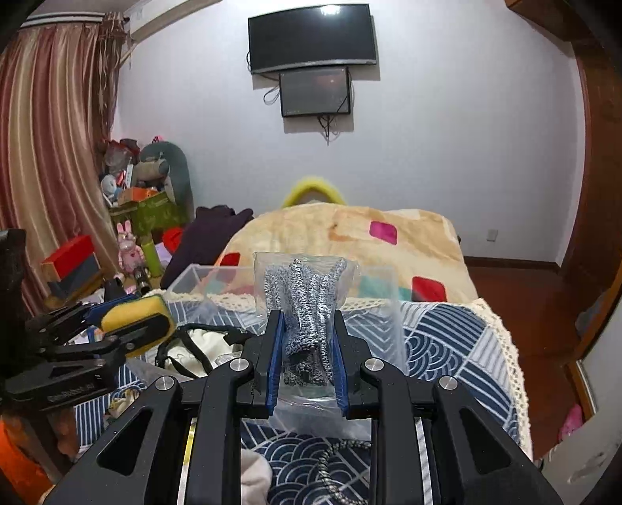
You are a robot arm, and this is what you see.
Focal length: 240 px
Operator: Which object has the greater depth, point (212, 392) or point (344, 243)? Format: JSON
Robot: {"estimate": "point (344, 243)"}
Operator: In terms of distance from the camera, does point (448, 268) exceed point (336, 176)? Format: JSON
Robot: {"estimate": false}
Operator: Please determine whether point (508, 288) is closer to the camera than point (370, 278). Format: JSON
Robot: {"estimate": false}
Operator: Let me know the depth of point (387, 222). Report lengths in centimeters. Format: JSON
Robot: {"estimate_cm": 73.9}
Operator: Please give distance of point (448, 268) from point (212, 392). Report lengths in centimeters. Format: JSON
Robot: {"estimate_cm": 66.5}
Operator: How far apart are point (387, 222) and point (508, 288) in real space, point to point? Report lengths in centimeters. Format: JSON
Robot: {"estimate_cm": 133.7}
